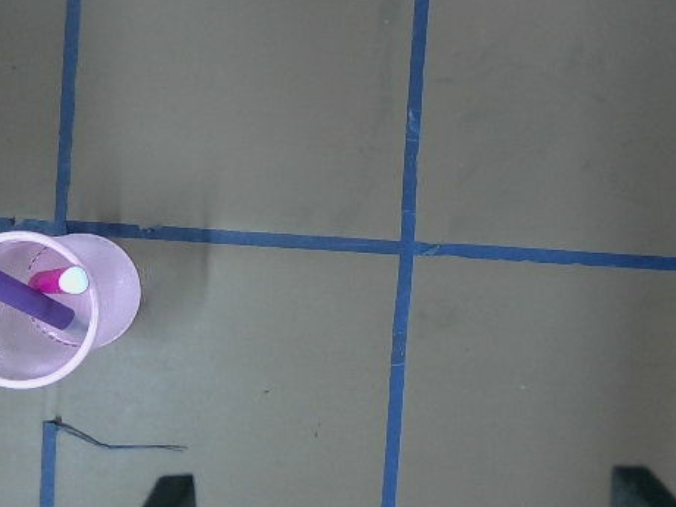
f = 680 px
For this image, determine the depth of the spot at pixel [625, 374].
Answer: 495 mm
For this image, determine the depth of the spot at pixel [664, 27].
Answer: 478 mm
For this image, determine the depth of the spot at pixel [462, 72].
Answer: 480 mm
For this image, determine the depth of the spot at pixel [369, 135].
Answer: 483 mm
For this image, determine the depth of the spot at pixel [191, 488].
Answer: 147 mm
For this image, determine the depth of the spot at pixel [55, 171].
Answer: 485 mm
